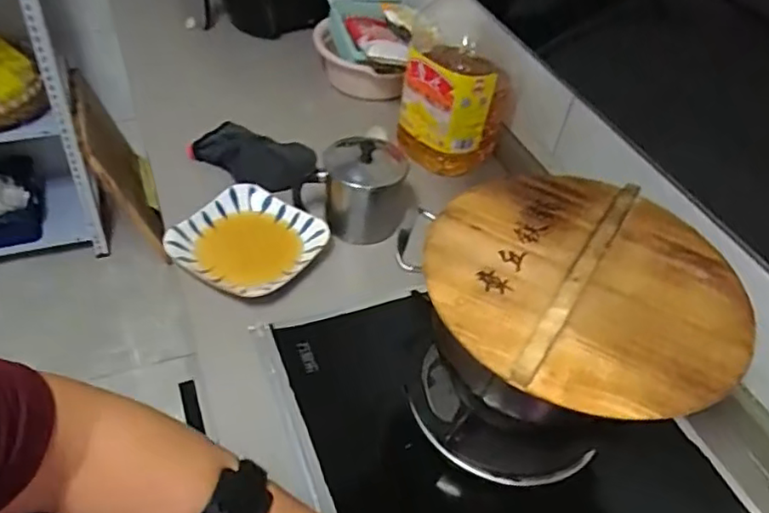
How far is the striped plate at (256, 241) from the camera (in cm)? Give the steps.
Edges: (163, 241), (330, 233)
Actual size ≈ 23.6 cm
Size in pixels = √((330 - 163)² + (241 - 233)²) = 167 px
Focal length ≈ 620 px
Distance = focal length × actual size / size in pixels = 620 × 23.6 / 167 = 87.6 cm
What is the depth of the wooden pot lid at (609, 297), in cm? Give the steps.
Edges: (430, 301), (751, 301)
Actual size ≈ 30.5 cm
Size in pixels = 751 - 430 = 321 px
Distance = focal length × actual size / size in pixels = 620 × 30.5 / 321 = 58.9 cm
